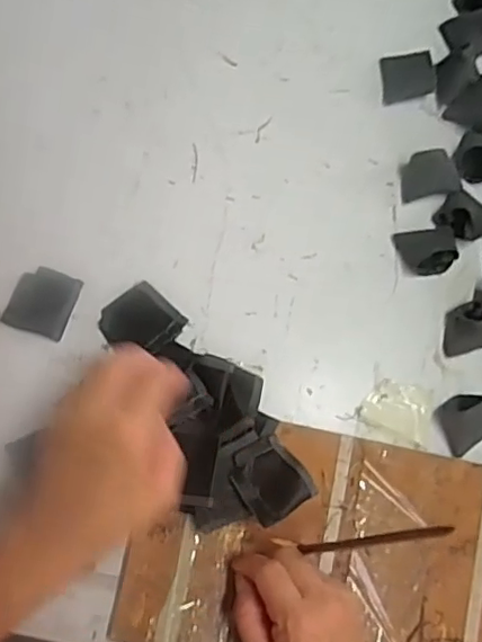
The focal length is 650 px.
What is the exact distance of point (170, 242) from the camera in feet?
1.748

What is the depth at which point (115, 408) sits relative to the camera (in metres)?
0.340

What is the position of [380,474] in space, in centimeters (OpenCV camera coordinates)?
(9.9, 11.3, 48.0)

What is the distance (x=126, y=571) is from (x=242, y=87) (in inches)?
15.92

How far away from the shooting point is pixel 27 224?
51.9cm

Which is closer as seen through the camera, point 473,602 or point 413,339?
point 473,602

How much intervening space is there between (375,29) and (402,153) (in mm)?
119

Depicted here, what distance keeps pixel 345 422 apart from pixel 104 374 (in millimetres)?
217

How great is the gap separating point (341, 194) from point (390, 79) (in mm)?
109

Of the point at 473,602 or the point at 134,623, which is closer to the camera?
the point at 134,623

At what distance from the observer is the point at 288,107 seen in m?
0.590

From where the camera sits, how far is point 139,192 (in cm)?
54.4

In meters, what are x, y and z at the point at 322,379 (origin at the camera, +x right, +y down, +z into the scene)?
(0.060, 0.047, 0.512)

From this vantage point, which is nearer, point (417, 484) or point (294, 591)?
point (294, 591)

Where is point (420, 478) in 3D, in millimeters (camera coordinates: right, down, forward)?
(128, 116, 485)

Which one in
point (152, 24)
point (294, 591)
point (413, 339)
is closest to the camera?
point (294, 591)

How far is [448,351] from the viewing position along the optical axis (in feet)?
1.754

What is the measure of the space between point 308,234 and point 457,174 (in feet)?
0.413

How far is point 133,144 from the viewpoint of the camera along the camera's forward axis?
557mm

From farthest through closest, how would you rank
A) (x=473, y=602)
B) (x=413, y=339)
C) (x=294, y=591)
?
(x=413, y=339)
(x=473, y=602)
(x=294, y=591)

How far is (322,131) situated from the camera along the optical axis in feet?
1.930

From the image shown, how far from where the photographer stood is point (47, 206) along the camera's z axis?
52.8 centimetres

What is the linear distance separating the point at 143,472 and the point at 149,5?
439 mm
